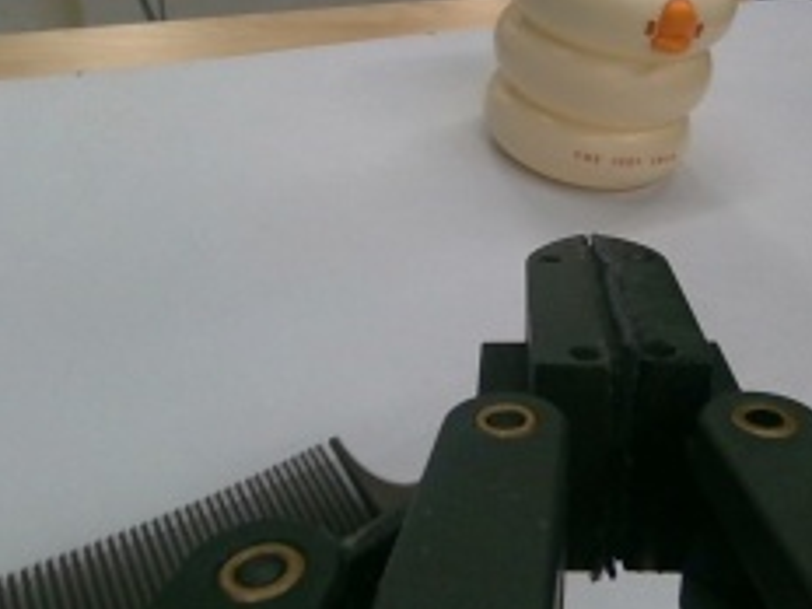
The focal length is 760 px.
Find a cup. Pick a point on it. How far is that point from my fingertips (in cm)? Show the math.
Where the fingertips would meet: pixel (579, 304), depth ≈ 11.2 cm
Cup: pixel (621, 8), depth ≈ 30.1 cm
Forward = object depth - fingertip depth = 30.1 - 11.2 = 18.9 cm
Right of the fingertips ≈ 3.4 cm
Down from the fingertips ≈ -11.4 cm
Straight-line distance = √(forward² + right² + down²) = √(18.9² + 3.4² + (-11.4)²) = 22.3 cm
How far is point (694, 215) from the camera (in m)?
0.362
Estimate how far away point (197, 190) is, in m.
0.311
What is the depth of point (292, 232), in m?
0.301
